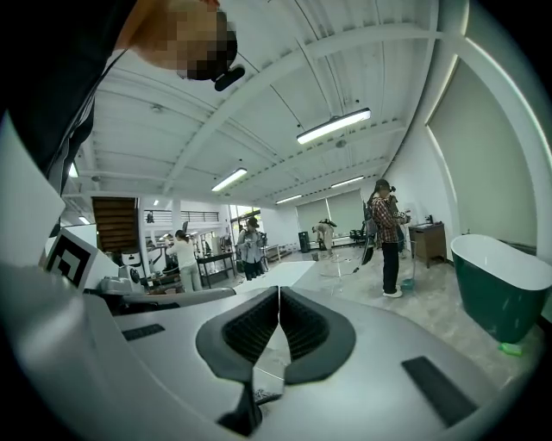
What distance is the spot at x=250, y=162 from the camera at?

2.87 m

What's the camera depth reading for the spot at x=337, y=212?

4.80 m

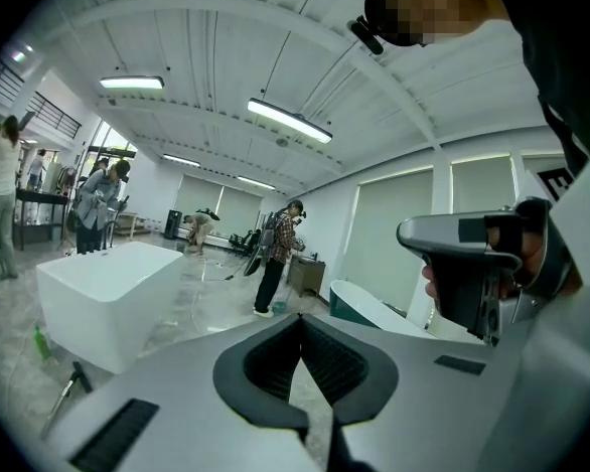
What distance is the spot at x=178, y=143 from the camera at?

3.28 m

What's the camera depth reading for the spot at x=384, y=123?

1.64 m

